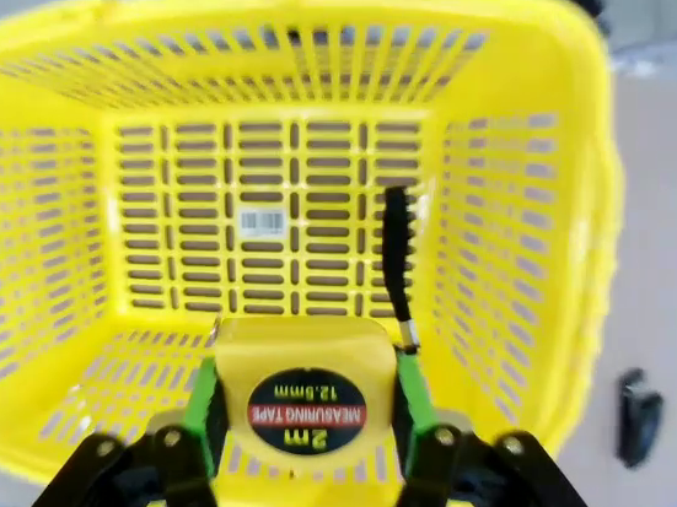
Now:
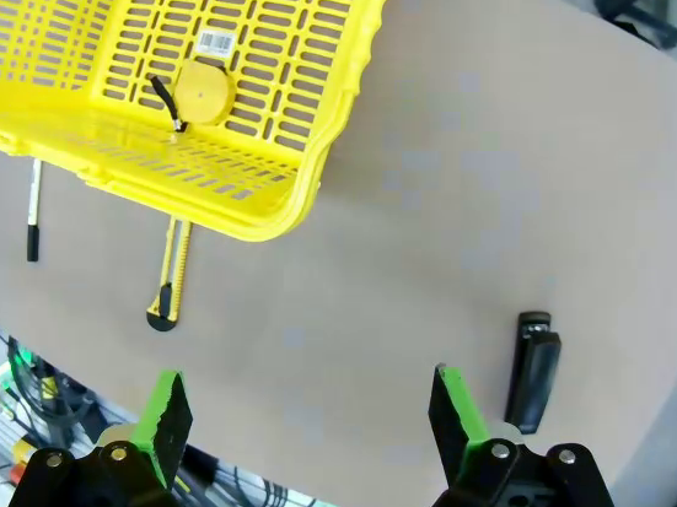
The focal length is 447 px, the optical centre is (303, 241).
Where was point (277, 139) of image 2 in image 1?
[372, 313]
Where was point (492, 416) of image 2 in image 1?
[605, 459]
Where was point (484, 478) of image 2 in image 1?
on the gripper
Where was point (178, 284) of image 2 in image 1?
hidden
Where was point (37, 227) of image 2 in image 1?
hidden
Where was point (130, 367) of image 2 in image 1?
out of view
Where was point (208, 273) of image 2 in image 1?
hidden
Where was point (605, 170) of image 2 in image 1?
[671, 232]
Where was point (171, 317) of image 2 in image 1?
hidden
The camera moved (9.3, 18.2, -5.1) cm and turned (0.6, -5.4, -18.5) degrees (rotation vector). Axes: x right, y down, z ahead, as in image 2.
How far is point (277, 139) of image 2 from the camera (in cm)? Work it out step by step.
Same point in image 1: (372, 313)
Lens distortion: small
With the camera's turn undone = (372, 313) rotated by (-0.6, 5.4, 18.5) degrees = (387, 344)
Shift in y = 344 − 139 = 205 px
Pixels from centre = 344 − 241 = 103 px
Depth = (focal length × move down − pixels from centre × move ahead) / shift = (447 × 18.2 − 103 × (-5.1)) / 205 = (8135.4 − (-525.3)) / 205 = 8660.7 / 205 = 42.2 cm
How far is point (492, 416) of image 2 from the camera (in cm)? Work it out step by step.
Same point in image 1: (605, 459)
Lens distortion: too large to triangulate
Depth ≈ 40.8 cm
